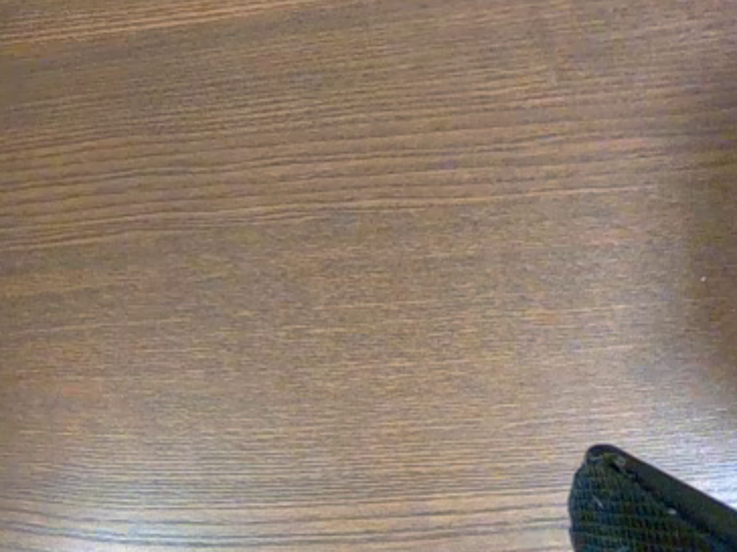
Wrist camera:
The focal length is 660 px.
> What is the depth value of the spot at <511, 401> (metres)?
It's about 0.326 metres away.
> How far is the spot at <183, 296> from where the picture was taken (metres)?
Depth: 0.328 metres.
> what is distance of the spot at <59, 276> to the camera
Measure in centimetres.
I'd estimate 32.9 centimetres.
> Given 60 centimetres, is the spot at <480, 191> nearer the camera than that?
yes
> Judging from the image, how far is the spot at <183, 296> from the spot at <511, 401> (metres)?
My estimate is 0.167 metres.
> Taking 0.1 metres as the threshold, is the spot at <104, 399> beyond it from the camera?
yes
